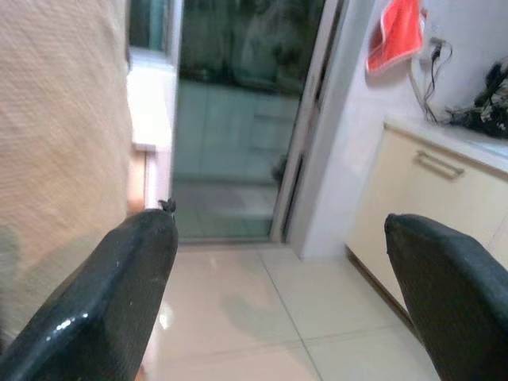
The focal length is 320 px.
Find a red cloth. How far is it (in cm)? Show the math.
Pixel: (399, 33)
Opposite edges: (378, 31), (421, 45)
Apparent span = sqrt((421 - 378)^2 + (45 - 31)^2) = 45 px
Actual span: about 15.9 cm
Depth = focal length * actual span / apparent span = 320 * 15.9 / 45 = 113.1 cm
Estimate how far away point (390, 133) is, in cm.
127.8
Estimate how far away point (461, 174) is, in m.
1.039
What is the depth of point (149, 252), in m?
0.078
